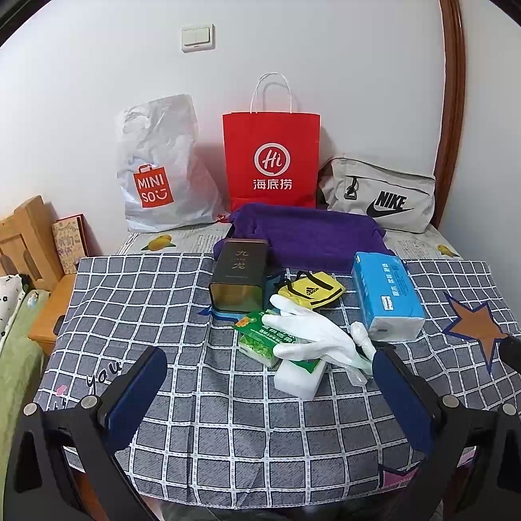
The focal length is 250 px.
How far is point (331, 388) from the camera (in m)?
0.285
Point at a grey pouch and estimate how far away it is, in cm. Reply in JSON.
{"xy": [382, 196], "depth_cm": 56.8}
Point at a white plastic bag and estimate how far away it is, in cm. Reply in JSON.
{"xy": [158, 168], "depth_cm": 45.0}
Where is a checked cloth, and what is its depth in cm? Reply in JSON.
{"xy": [162, 304], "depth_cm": 39.0}
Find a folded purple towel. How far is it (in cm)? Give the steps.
Position in the image: (307, 237)
Edges: (227, 232), (386, 247)
Size in pixels = √((386 − 227)² + (247 − 232)²) = 160 px
Physical size ≈ 34.4 cm
Depth = focal length × physical size ÷ size in pixels = 250 × 34.4 ÷ 160 = 53.8 cm
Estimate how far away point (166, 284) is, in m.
0.425
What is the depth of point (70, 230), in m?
0.658
